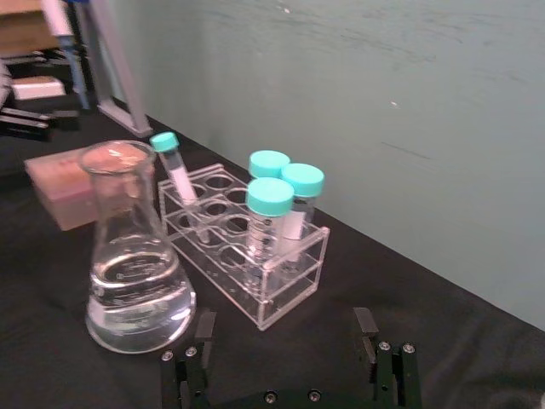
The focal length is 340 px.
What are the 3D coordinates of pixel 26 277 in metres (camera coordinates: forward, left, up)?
(0.308, 0.227, -0.067)

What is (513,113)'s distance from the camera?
558mm

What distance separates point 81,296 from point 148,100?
129.9 centimetres

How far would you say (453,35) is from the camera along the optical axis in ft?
1.889

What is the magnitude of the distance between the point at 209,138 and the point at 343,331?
3.381 ft

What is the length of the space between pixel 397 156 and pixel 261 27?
0.478 metres

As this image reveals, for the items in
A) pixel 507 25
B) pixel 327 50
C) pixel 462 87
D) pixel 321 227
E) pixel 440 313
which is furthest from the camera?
pixel 327 50

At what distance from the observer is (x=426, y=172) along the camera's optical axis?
2.303ft

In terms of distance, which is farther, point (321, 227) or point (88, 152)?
point (321, 227)

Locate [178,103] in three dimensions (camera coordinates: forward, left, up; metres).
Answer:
(1.272, 0.353, 0.388)

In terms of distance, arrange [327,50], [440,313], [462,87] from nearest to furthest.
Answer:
[440,313]
[462,87]
[327,50]

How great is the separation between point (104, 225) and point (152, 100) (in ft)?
4.349

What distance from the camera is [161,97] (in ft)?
4.408

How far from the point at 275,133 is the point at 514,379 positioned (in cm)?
80.2

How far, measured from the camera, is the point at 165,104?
1343mm

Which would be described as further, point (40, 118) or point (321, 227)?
point (321, 227)

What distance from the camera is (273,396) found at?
0.348ft

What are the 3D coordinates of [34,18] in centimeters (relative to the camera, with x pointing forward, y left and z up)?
(146.3, 104.1, 82.4)

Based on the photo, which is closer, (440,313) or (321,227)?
(440,313)

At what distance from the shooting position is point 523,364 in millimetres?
276

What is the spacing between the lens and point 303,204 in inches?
10.47

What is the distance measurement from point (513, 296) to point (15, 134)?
0.850m

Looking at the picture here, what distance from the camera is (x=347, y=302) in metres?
0.320
